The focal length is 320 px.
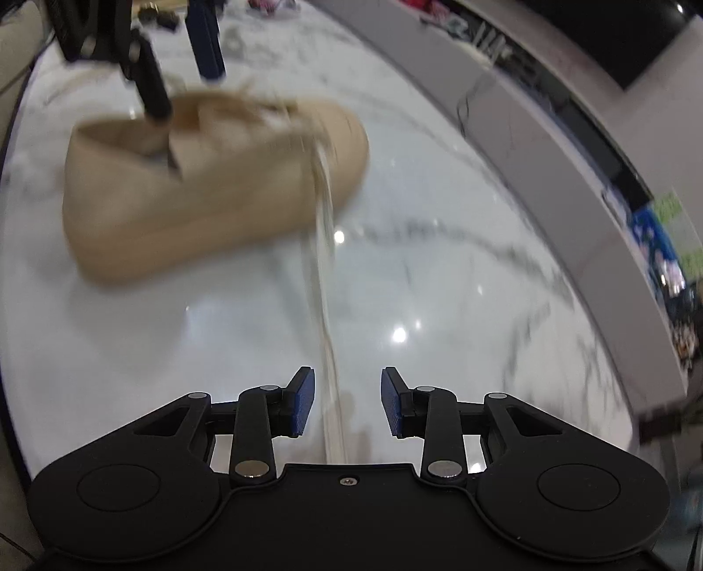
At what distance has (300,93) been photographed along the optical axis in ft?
1.110

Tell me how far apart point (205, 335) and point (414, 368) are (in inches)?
5.90

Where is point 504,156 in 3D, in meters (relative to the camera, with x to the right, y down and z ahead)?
(0.667, -0.600, 1.213)

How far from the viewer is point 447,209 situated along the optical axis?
334mm

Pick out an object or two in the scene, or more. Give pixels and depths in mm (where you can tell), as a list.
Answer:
- lace [333,417]
- shoe [211,185]: 162 mm

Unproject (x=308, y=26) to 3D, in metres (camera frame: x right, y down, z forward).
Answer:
(-0.076, -0.501, 0.457)

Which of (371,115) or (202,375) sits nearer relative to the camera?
(202,375)

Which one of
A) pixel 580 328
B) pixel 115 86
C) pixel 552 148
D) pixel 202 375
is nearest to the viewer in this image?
pixel 202 375

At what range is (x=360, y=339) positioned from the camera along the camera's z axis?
232 mm

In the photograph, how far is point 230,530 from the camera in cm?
3.8

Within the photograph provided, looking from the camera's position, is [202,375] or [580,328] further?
[580,328]

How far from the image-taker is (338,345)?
0.224 m

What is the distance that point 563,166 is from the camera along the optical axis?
1.015 metres

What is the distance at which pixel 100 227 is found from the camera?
5.45 inches

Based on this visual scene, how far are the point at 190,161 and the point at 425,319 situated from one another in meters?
0.209

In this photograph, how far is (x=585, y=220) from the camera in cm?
101.9

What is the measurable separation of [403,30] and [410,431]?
1.880m

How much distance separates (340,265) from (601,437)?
1.246 feet
